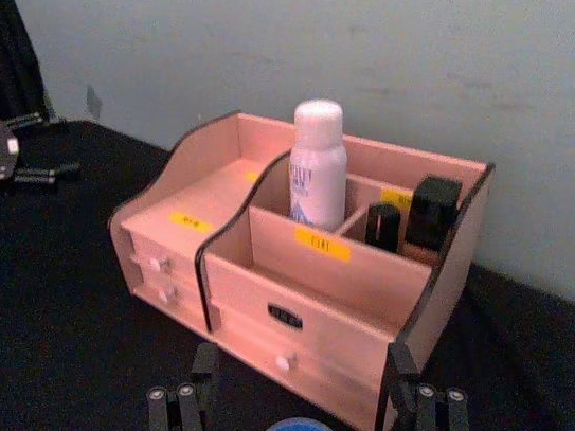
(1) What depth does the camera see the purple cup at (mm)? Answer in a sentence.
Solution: This image doesn't seem to have a purple cup in it.
(2) What's the camera's distance to the slimmer dark tube (mm)? Answer in a sentence.
Solution: The distance between the lens and the slimmer dark tube is 309 mm.
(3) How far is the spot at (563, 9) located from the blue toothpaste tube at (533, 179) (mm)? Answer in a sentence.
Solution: I can't spot any blue toothpaste tube.
(4) How far does the spot at (43, 158) lie from the point of view of this shot (mm)? Answer in a sentence.
Solution: The distance from the camera to the spot at (43, 158) is 734 mm.
(5) Is the distance from the camera to the spot at (355, 348) greater than the distance to the spot at (363, 124)?
Solution: no
